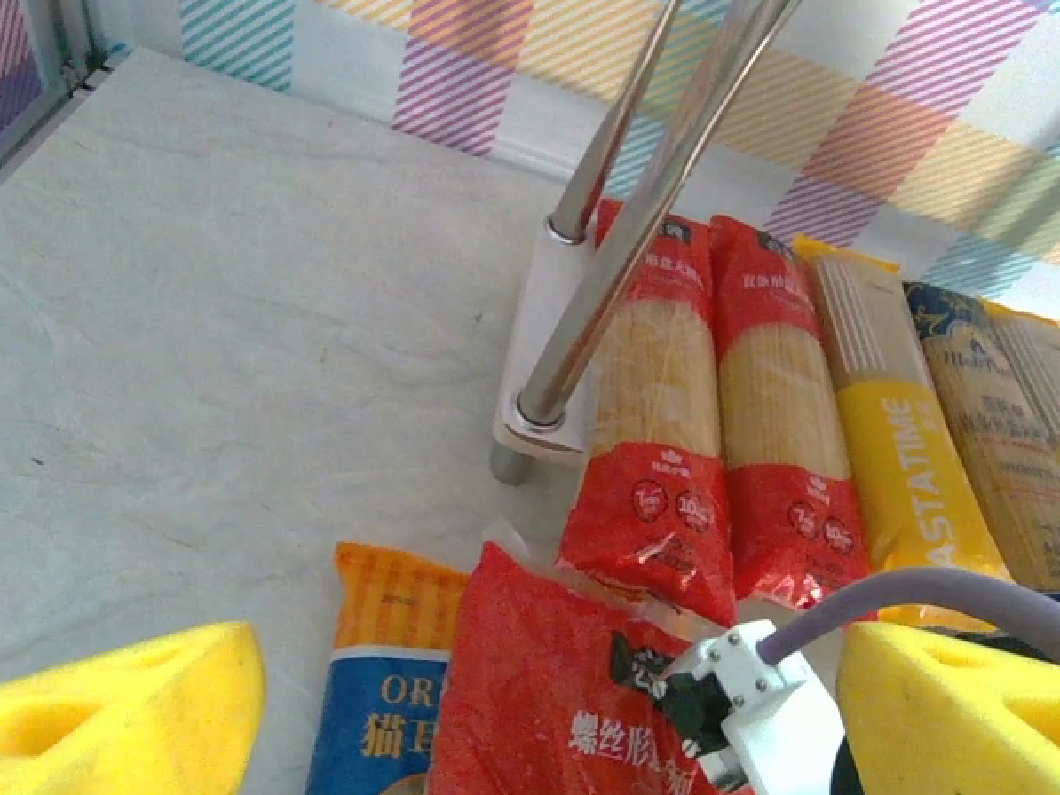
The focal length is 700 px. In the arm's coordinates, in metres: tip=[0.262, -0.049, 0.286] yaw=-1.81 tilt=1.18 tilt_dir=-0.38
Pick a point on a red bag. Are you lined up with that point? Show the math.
Red bag: pixel (540, 698)
Going straight down, the gripper lands: below the picture
Offset right in the picture ≈ 0.059 m
Offset up in the picture ≈ 0.051 m
Picture right, in the arm's axes = (cos(yaw), sin(yaw)) = (cos(-1.81), sin(-1.81)) = (-0.237, -0.972)
Picture up, in the arm's axes = (-sin(yaw), cos(yaw)) = (0.972, -0.237)
Move = offset right × picture right + offset up × picture up = 0.059 × (-0.237, -0.972) + 0.051 × (0.972, -0.237) = (0.036, -0.069) m
Goal = tip + move = (0.262, -0.049) + (0.036, -0.069) = (0.298, -0.118) m
Length of the move = √(0.036² + (-0.069)²) = 0.078 m
Lined up (within 0.02 m)? 0.078 ≥ 0.02, so no
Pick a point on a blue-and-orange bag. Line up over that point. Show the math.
Blue-and-orange bag: pixel (375, 714)
Going straight down, the gripper lands: below the picture
Offset right in the picture ≈ 0.002 m
Offset up in the picture ≈ 0.052 m
Picture right, in the arm's axes = (cos(yaw), sin(yaw)) = (cos(-1.81), sin(-1.81)) = (-0.237, -0.972)
Picture up, in the arm's axes = (-sin(yaw), cos(yaw)) = (0.972, -0.237)
Move = offset right × picture right + offset up × picture up = 0.002 × (-0.237, -0.972) + 0.052 × (0.972, -0.237) = (0.050, -0.014) m
Goal = tip + move = (0.262, -0.049) + (0.050, -0.014) = (0.312, -0.063) m
Length of the move = √(0.050² + (-0.014)²) = 0.052 m
Lined up before the move (within 0.02 m)? 0.052 ≥ 0.02, so no
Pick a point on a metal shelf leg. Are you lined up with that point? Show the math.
Metal shelf leg: pixel (664, 201)
Going straight down, the gripper lands: below the picture
Offset right in the picture ≈ 0.057 m
Offset up in the picture ≈ 0.183 m
Picture right, in the arm's axes = (cos(yaw), sin(yaw)) = (cos(-1.81), sin(-1.81)) = (-0.237, -0.972)
Picture up, in the arm's axes = (-sin(yaw), cos(yaw)) = (0.972, -0.237)
Move = offset right × picture right + offset up × picture up = 0.057 × (-0.237, -0.972) + 0.183 × (0.972, -0.237) = (0.164, -0.099) m
Goal = tip + move = (0.262, -0.049) + (0.164, -0.099) = (0.426, -0.148) m
Length of the move = √(0.164² + (-0.099)²) = 0.192 m
Lined up (within 0.02 m)? 0.192 ≥ 0.02, so no
